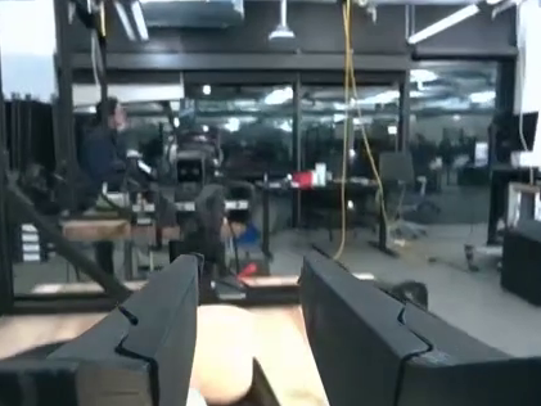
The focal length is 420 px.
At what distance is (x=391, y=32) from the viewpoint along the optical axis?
485.3 centimetres

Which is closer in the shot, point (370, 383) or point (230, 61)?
point (370, 383)

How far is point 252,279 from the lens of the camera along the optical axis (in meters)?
0.892

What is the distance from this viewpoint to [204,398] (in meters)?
0.460

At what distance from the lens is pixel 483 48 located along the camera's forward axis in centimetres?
504.2

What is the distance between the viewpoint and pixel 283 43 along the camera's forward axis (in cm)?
467.5

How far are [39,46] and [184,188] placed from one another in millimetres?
3714

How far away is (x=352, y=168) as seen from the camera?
5.016 metres

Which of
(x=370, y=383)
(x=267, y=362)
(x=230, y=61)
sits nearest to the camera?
(x=370, y=383)

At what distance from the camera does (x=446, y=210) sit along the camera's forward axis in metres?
5.250

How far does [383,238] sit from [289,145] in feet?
5.118

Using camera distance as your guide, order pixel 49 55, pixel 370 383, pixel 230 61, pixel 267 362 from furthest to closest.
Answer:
pixel 230 61, pixel 49 55, pixel 267 362, pixel 370 383

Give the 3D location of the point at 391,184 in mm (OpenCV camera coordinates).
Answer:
(1368, -214, 5000)

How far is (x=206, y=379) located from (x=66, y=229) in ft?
5.132

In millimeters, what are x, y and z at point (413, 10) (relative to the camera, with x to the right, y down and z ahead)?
(1572, -2140, 4862)

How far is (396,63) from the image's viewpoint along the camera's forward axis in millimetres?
4906

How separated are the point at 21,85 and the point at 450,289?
408.6 cm

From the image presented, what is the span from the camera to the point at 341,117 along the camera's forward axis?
4.933 m

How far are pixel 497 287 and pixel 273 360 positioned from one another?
3.690 metres

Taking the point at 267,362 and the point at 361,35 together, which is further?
the point at 361,35

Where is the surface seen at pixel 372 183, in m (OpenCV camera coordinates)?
(1.160, -0.231, 5.031)

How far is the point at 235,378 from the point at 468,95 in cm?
543.8

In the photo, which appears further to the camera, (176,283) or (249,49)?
(249,49)
